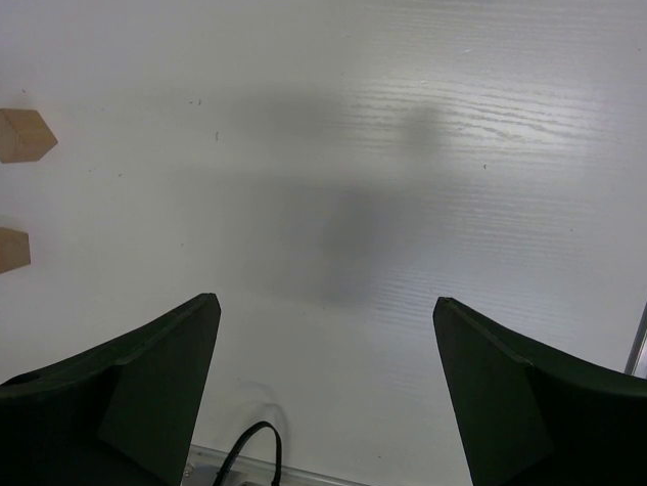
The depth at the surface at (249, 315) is 12.9 inches.
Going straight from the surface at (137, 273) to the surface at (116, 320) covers 2.2 inches.
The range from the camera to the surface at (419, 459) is 12.9 inches.
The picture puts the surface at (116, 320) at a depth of 14.2 inches.
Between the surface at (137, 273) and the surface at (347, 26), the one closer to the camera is the surface at (347, 26).
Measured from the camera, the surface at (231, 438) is 14.4 inches away.
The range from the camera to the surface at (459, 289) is 11.1 inches.
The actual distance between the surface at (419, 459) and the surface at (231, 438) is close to 6.7 inches.
